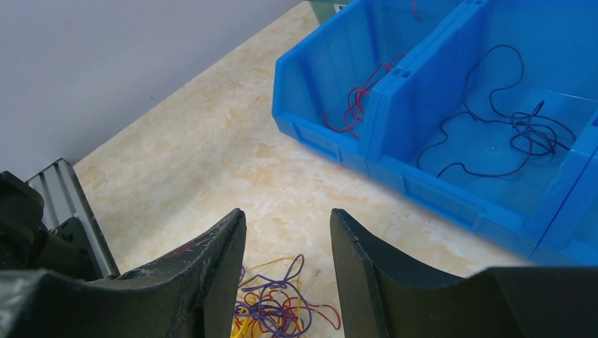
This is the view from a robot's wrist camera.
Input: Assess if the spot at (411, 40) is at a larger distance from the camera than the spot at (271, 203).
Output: Yes
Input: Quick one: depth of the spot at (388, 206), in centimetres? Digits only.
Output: 33.1
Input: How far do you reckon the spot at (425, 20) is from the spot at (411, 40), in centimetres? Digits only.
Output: 3.7
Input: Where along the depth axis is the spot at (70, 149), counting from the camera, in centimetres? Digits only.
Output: 61.5
